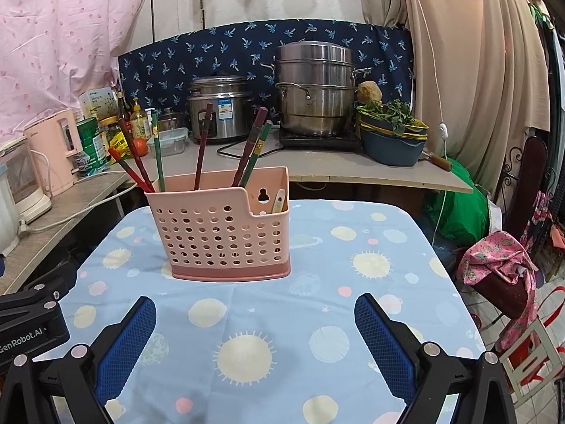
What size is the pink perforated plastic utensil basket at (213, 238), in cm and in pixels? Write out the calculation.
Actual size ≈ 17.8 cm
Opposite edges: (158, 232), (288, 221)
Size in the image = sqrt((288 - 158)^2 + (232 - 221)^2) = 130 px
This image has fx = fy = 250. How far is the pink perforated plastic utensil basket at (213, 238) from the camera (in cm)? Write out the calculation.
Distance = focal length * actual size / size in the image = 250 * 17.8 / 130 = 34.2 cm
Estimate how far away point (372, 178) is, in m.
0.580
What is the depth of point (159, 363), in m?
0.246
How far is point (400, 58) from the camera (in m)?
0.746
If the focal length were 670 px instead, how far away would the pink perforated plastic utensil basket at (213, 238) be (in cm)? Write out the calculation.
Distance = focal length * actual size / size in the image = 670 * 17.8 / 130 = 91.7 cm
